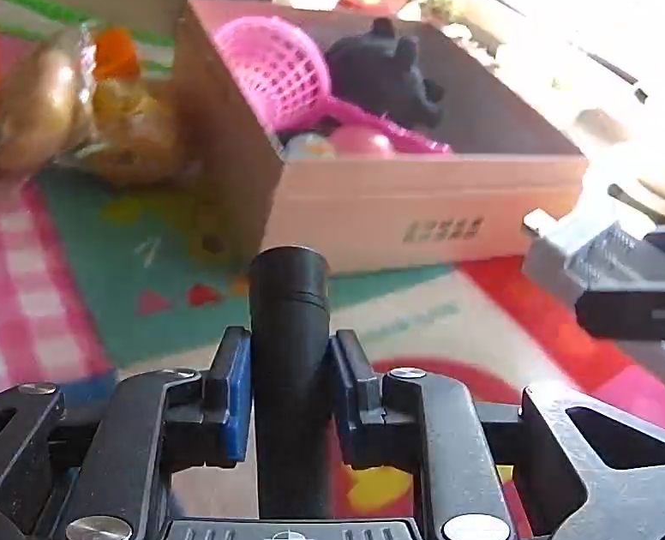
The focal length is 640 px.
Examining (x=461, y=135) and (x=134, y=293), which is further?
(x=461, y=135)

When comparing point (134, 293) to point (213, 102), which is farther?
point (213, 102)

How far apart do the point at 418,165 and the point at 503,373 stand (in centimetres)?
10.6

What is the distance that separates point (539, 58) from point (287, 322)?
7.204ft

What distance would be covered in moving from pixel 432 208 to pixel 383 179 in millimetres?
37

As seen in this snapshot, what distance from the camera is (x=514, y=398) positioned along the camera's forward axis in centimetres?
28.4

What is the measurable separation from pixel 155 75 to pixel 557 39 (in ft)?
6.885

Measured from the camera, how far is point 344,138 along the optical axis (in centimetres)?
35.8

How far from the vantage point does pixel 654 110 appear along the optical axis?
1558mm

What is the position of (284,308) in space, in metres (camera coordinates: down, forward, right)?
(0.008, 0.132, -0.010)

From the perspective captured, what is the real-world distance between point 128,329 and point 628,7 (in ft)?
7.764

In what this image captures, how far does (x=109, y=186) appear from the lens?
0.321 meters

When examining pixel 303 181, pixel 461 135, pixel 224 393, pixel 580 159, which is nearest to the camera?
pixel 224 393

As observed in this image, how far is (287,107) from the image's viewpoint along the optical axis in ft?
1.167

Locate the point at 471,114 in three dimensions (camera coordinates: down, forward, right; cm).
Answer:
(-10.7, 43.3, 9.9)

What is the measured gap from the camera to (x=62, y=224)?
29.2cm

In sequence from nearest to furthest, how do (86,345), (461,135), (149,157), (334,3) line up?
(86,345) < (149,157) < (461,135) < (334,3)

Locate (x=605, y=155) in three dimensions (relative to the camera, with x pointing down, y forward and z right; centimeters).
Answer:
(-33.4, 184.9, 85.5)

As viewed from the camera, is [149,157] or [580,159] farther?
[580,159]

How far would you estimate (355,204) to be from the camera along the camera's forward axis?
11.30 inches

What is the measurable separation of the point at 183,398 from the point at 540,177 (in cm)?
27.7

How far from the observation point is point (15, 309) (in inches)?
9.68

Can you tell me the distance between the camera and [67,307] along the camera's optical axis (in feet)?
0.839
